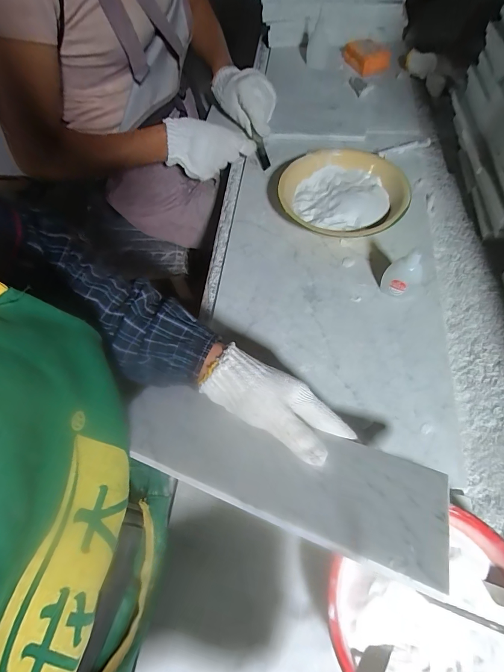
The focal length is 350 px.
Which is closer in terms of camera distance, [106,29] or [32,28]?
[32,28]

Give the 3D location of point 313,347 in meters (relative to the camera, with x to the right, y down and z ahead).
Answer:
(0.078, 0.016, 0.452)

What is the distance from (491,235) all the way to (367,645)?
20.96 inches

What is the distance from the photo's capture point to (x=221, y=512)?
359 millimetres

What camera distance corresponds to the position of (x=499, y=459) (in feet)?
1.28

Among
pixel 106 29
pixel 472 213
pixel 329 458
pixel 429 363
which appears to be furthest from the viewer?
pixel 472 213

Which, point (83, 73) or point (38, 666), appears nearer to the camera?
point (38, 666)

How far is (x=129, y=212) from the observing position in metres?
0.72

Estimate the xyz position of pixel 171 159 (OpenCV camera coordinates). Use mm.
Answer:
(-133, -290, 584)

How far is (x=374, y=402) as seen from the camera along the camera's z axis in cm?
41.8

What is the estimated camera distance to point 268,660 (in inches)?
12.10

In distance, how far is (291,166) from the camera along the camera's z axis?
0.55 metres

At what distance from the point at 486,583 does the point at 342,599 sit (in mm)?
122

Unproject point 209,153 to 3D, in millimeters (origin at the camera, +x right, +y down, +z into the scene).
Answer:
(-70, -294, 574)

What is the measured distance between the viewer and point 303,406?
334mm

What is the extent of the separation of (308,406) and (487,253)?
0.40 meters

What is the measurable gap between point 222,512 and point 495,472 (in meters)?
0.30

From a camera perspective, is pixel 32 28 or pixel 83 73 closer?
pixel 32 28

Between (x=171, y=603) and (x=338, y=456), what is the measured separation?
0.737 ft

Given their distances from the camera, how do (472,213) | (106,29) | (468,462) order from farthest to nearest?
(472,213), (106,29), (468,462)

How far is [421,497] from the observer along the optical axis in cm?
28.8

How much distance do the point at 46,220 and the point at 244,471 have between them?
279mm

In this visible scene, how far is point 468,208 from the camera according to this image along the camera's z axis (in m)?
0.57
